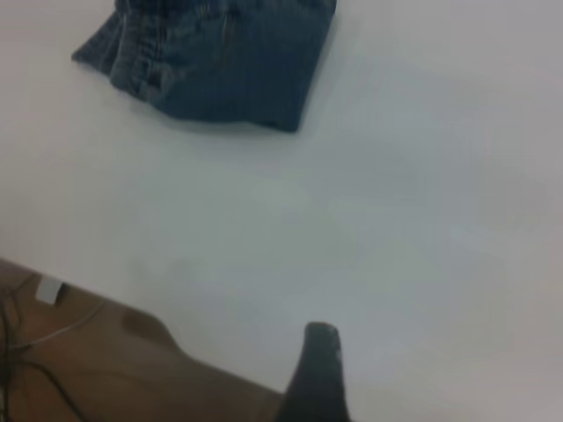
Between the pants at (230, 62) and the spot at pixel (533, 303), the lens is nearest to the spot at pixel (533, 303).
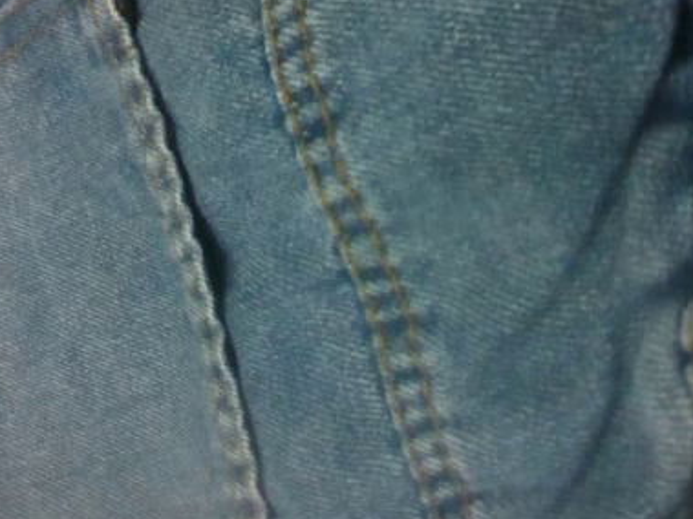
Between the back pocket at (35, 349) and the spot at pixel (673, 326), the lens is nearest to the spot at pixel (673, 326).
